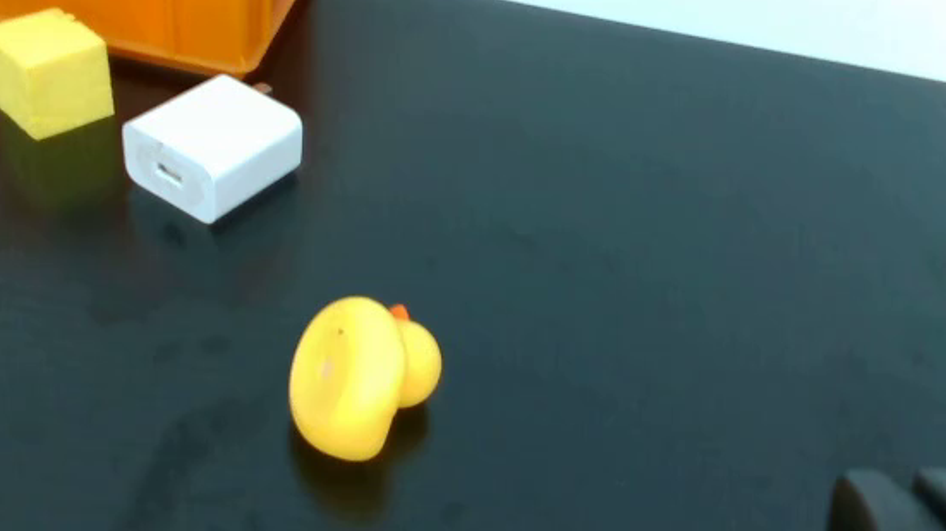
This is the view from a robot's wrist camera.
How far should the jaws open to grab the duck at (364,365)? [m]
0.056 m
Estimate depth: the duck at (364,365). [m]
0.328 m
